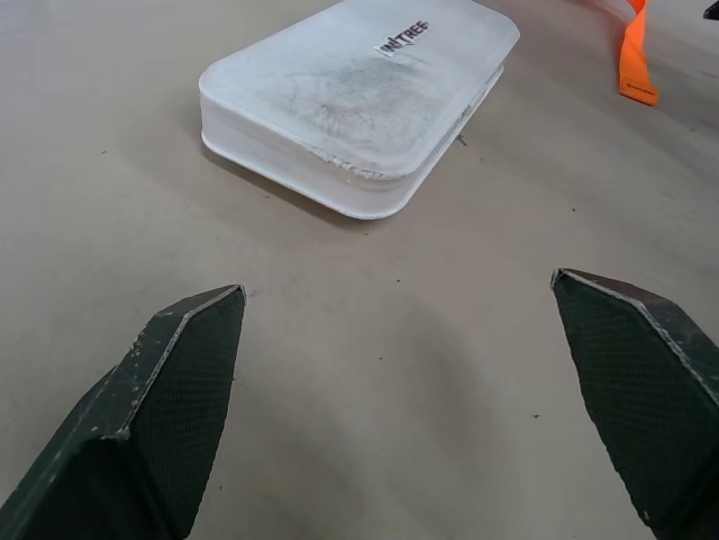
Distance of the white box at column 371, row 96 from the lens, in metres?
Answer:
0.165m
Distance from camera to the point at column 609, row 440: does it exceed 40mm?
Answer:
Yes
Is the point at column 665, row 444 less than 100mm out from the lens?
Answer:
Yes
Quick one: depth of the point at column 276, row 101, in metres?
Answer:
0.150m
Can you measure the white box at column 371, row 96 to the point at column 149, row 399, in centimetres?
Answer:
13.8cm
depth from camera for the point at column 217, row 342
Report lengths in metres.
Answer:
0.084m
